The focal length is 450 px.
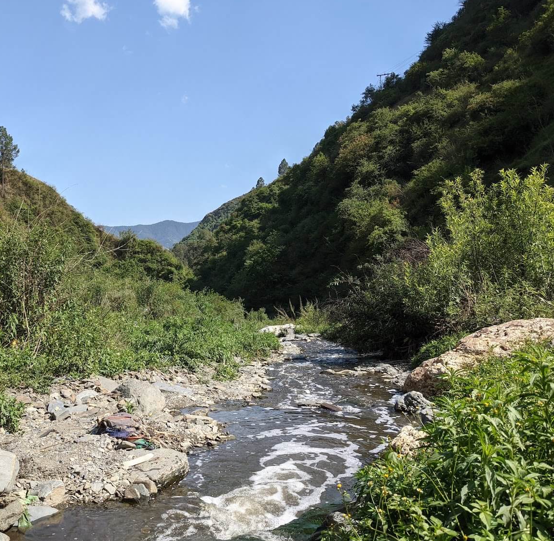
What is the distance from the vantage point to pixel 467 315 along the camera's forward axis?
10.1 meters

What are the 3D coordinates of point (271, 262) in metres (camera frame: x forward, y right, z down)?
(38.19, -0.49, -0.68)

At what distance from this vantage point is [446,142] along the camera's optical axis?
25952 mm

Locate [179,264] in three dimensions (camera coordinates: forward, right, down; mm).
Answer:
(38860, -8529, -486)

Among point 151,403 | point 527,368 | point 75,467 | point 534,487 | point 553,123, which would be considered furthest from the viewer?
point 553,123

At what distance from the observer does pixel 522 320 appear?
7.67 meters

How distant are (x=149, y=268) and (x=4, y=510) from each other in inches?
1282

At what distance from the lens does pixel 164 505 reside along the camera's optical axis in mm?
4844

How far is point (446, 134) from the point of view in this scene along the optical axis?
2709 cm

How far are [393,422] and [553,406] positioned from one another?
208 inches

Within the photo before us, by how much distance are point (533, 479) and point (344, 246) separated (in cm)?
2878

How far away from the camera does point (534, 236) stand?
31.0 feet

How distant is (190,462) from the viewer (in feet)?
19.9

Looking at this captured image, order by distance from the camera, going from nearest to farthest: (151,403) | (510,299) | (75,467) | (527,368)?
(527,368)
(75,467)
(151,403)
(510,299)

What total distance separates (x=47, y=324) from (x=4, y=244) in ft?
5.39

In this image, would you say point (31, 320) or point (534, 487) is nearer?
point (534, 487)

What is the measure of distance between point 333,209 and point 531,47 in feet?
53.8

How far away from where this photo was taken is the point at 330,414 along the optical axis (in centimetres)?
841

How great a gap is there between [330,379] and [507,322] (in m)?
4.91

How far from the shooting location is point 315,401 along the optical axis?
30.3ft

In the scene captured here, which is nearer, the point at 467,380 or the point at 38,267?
the point at 467,380

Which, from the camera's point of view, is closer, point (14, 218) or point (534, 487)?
point (534, 487)

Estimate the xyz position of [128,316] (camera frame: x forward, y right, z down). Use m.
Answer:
(14.06, -4.68, 1.45)
